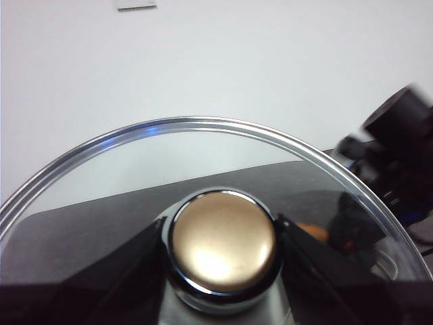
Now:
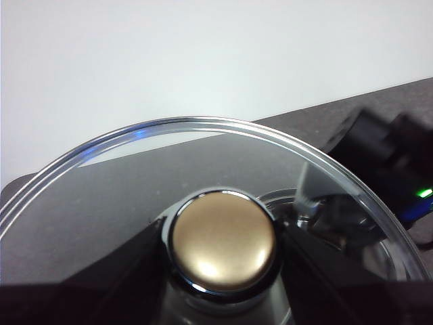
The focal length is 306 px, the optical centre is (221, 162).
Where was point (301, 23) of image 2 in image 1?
[299, 72]
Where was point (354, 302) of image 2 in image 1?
on the gripper
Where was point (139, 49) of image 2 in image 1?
[149, 91]
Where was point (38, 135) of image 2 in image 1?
hidden
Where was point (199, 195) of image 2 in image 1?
moved
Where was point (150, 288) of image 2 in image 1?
on the gripper
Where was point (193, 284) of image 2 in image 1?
moved
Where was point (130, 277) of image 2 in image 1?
on the gripper
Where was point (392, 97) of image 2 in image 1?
hidden
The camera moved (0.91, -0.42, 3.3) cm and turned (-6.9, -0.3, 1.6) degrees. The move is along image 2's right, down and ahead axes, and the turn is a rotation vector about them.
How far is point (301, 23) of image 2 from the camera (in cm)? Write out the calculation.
Match in image 1: (299, 72)
Lens distortion: small
Without the rotation = (299, 72) rotated by (6.9, 0.3, -1.6) degrees = (301, 28)
Shift in y = 28 − 23 = 5 px, too small to triangulate
Depth ≈ 77.5 cm
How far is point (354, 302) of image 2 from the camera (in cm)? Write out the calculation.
Match in image 1: it moves with the camera, so can't triangulate
Depth ≈ 6.5 cm
